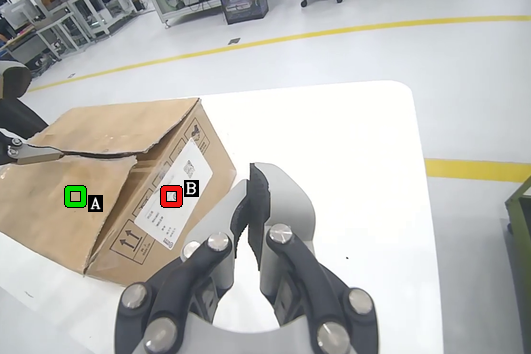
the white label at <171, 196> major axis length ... 0.125 m.
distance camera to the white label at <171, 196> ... 0.284 m.
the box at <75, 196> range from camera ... 0.257 m.
